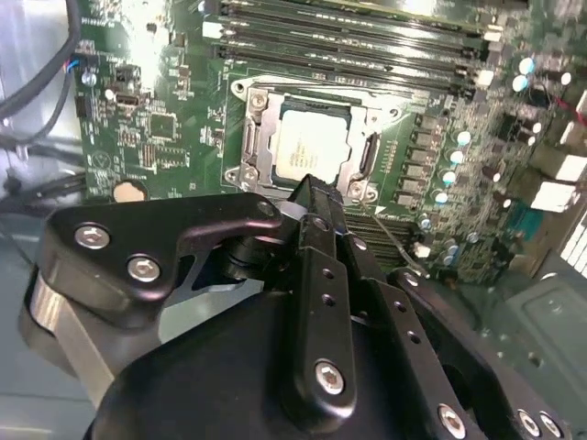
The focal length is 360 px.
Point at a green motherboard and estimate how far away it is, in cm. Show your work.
Pixel: (416, 104)
Opposite edges: (83, 141), (559, 141)
Span in the image = 559 - 83 = 476 px
True span ≈ 29.8 cm
Distance from the camera = focal length · true span / span in the image = 360 · 29.8 / 476 = 22.5 cm
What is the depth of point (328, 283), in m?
0.091
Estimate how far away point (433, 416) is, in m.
0.065
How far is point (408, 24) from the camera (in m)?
0.200
